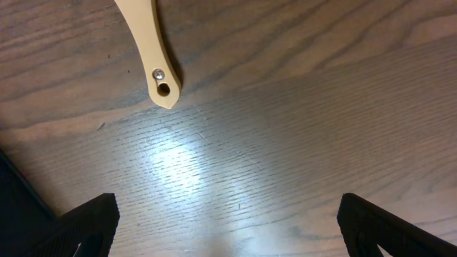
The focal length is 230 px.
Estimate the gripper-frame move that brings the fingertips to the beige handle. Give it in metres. Looks like 0.062 m left, 0.079 m up and 0.109 m forward.
